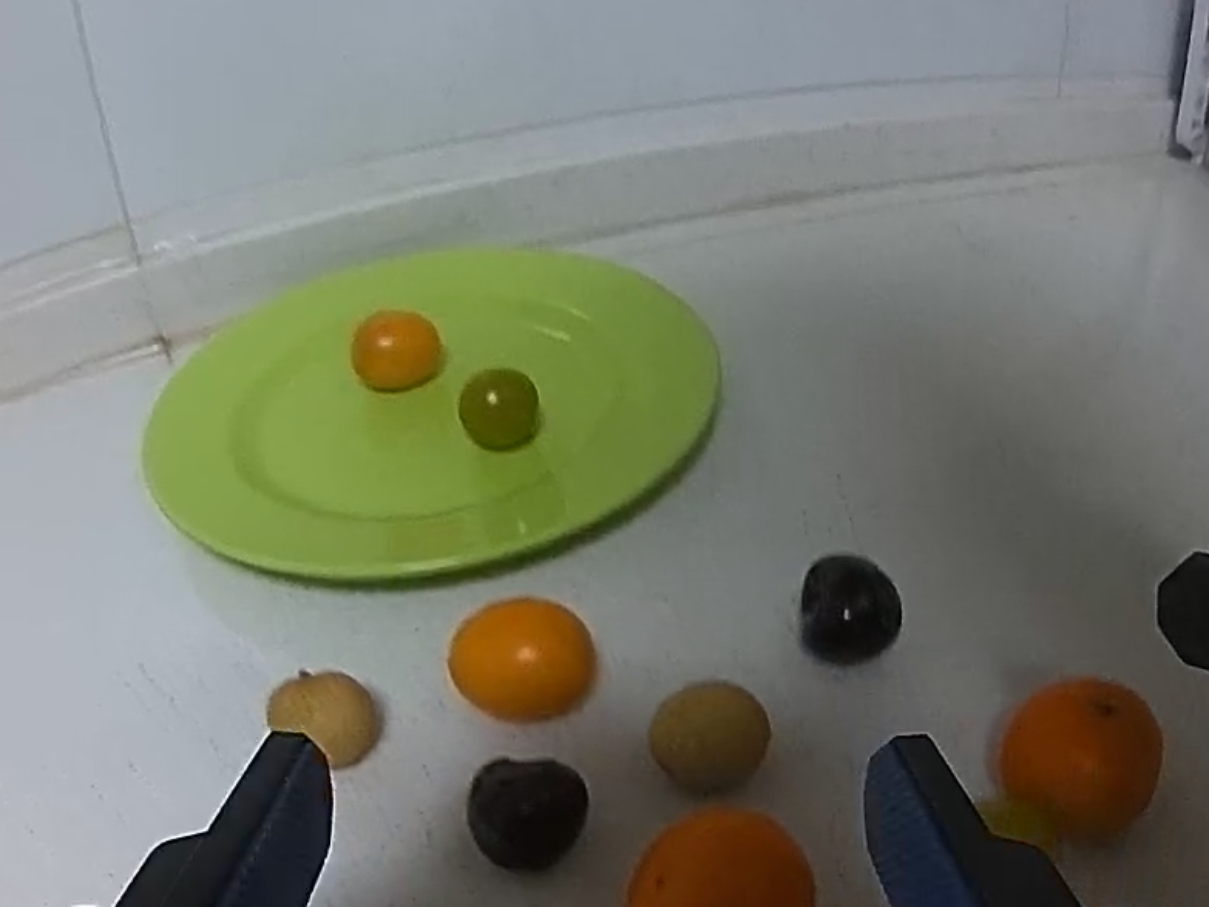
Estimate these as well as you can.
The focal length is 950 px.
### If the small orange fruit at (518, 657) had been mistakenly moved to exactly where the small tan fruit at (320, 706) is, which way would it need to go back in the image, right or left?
right

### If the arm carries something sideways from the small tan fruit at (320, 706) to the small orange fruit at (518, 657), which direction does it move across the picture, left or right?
right

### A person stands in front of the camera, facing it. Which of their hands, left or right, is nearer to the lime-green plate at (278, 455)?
right

